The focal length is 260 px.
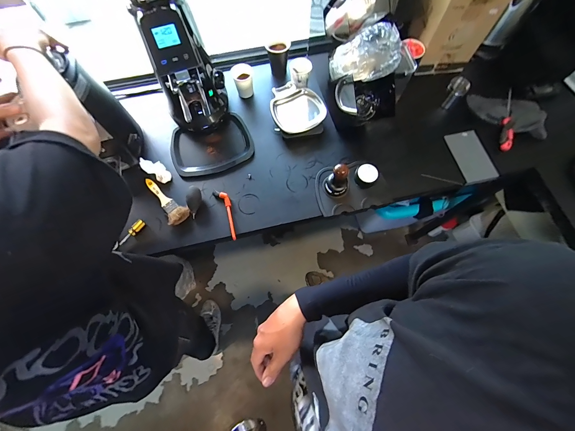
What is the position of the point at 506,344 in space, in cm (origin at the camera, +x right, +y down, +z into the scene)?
(13.5, 8.0, 16.3)

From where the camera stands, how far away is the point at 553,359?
14.5 centimetres

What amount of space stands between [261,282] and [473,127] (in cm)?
126.5

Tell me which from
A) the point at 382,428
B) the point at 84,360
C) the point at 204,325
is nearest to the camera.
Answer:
the point at 382,428

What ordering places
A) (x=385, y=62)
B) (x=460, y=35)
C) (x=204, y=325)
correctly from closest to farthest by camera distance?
(x=385, y=62)
(x=460, y=35)
(x=204, y=325)

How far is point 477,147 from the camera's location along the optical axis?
80.4 cm

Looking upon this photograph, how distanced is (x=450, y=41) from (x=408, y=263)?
757 millimetres

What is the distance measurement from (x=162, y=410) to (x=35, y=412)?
1102mm

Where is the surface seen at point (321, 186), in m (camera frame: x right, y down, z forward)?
(0.098, -0.083, 0.749)

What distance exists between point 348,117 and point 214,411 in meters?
1.525

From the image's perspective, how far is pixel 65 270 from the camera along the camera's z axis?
319mm

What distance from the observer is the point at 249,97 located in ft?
2.918

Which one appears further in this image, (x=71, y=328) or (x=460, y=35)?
(x=460, y=35)

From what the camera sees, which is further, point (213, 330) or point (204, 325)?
point (213, 330)

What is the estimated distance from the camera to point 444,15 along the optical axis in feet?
2.315

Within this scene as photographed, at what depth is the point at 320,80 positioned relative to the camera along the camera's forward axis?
34.79 inches

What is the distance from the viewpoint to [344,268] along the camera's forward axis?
1.636 meters

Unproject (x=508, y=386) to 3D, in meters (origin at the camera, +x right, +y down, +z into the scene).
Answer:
(0.127, 0.098, 0.151)

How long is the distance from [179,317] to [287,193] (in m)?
0.446

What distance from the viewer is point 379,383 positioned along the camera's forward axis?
8.63 inches

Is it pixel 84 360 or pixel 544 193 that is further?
pixel 544 193

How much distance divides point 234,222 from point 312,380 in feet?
1.512

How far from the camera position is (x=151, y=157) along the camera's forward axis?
0.772 m
